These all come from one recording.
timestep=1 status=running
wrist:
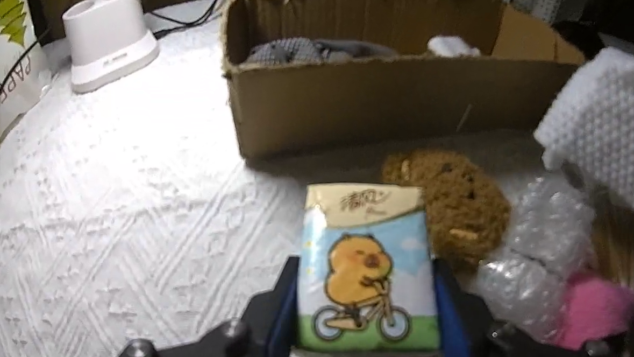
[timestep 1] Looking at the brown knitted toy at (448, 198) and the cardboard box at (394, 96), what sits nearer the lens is the brown knitted toy.
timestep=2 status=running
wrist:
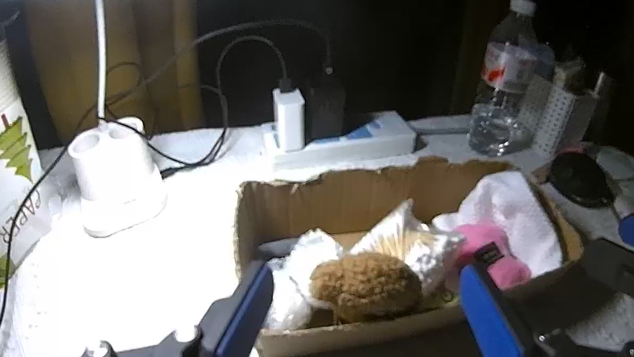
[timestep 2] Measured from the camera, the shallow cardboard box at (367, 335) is 189 mm away.
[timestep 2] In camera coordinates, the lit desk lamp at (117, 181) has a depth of 275 mm.
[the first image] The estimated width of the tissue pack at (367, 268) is 44 mm.
